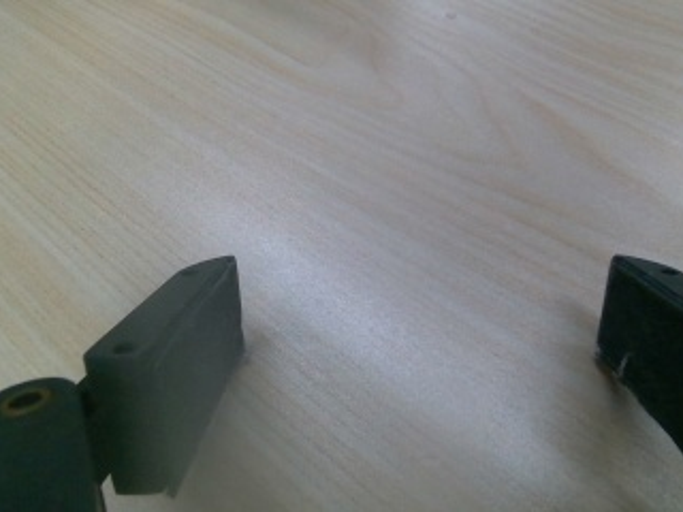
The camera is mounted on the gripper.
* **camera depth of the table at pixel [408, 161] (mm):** 127
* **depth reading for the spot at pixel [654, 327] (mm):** 71
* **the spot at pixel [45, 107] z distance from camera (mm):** 147
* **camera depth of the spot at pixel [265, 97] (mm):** 143
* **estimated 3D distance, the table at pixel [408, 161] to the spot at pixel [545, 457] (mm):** 80
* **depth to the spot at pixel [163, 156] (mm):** 134
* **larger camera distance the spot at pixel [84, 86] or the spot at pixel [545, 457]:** spot at pixel [84, 86]
